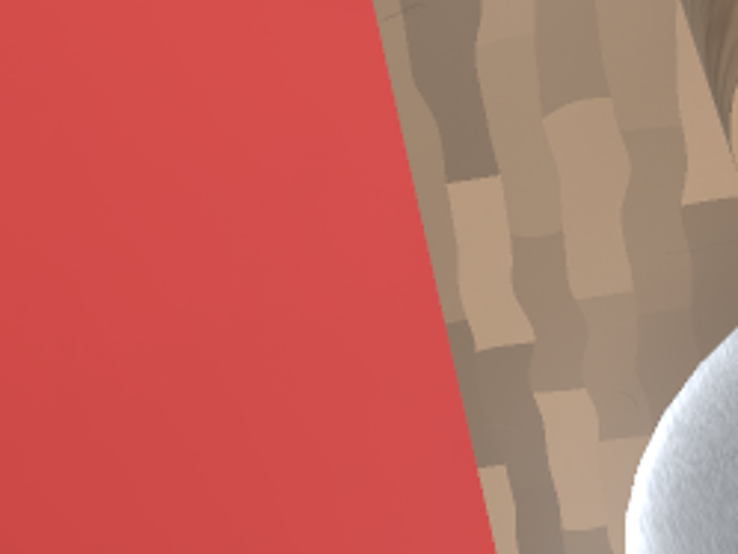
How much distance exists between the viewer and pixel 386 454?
0.233 meters

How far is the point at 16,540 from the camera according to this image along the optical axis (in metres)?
0.261

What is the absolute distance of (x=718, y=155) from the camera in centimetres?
19.0

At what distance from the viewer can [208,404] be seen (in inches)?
9.18

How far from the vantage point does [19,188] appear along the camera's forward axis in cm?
21.4

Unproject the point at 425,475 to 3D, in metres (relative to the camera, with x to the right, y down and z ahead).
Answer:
(0.012, 0.043, 0.235)

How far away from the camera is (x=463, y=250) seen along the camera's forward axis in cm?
20.6

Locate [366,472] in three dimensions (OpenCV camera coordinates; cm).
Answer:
(-0.1, 4.2, 23.7)

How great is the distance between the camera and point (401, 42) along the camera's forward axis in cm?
18.9

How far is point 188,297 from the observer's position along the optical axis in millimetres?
221

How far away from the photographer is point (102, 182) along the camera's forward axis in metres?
0.211
